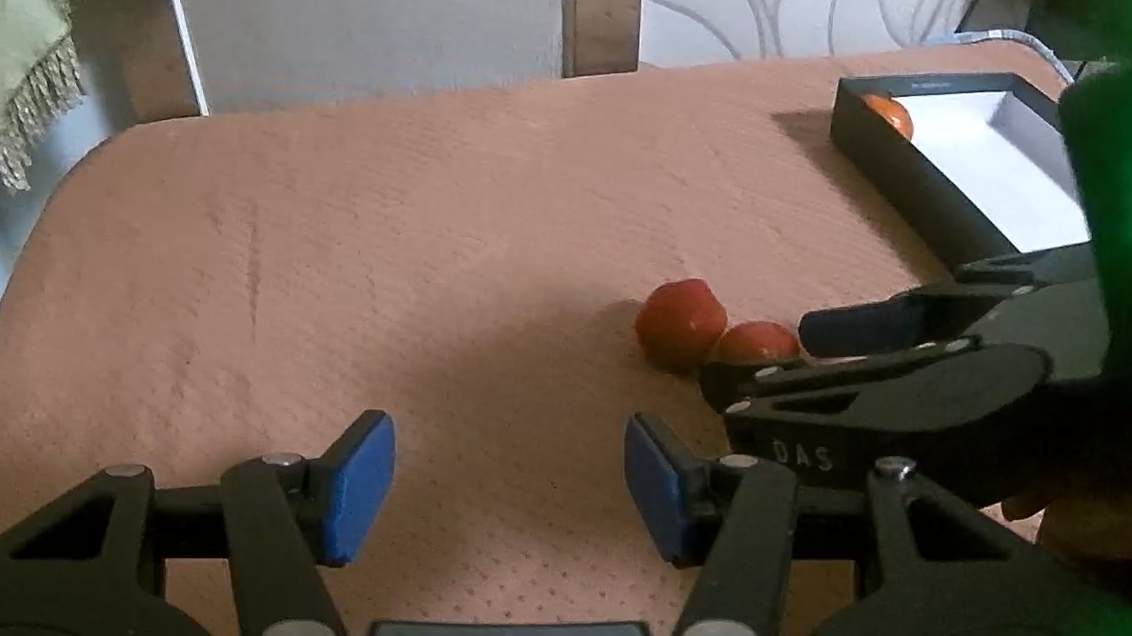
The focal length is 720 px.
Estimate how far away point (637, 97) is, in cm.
45.5
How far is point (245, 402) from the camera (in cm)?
26.7
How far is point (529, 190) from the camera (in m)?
0.374
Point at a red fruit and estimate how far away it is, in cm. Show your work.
Position in the image: (684, 319)
Edges: (654, 363), (706, 284)
Span in the image = √((706 − 654)² + (363 − 284)²) = 95 px
Actual span ≈ 3.6 cm
Distance = focal length × actual span ÷ span in the image = 720 × 3.6 ÷ 95 = 27.3 cm
